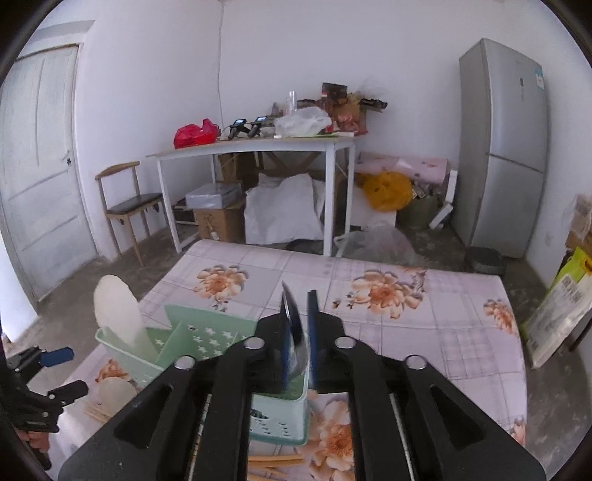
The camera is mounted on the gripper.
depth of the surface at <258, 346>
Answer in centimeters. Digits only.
7
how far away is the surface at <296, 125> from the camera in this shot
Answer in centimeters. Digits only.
88
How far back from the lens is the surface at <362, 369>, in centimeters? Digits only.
6
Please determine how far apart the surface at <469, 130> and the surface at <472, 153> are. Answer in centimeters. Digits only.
21
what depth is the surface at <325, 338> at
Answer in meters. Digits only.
0.08
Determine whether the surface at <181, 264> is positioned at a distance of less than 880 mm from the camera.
Yes
